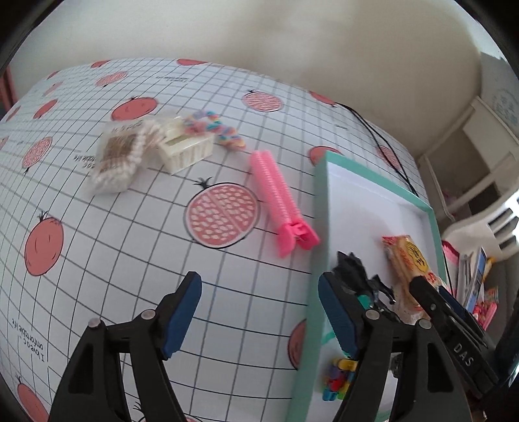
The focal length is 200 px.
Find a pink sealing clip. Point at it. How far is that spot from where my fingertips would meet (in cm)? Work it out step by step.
Where the fingertips would meet: at (258, 275), depth ≈ 13.1 cm
Pink sealing clip: at (292, 229), depth ≈ 16.3 cm
Forward = object depth - fingertip depth = 16.3 - 13.1 = 3.2 cm
Right of the fingertips ≈ 2.9 cm
Down from the fingertips ≈ -3.0 cm
Distance = √(forward² + right² + down²) = √(3.2² + 2.9² + (-3.0)²) = 5.3 cm
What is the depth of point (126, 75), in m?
0.248
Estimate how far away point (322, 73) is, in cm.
34.4
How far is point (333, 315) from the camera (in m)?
0.085
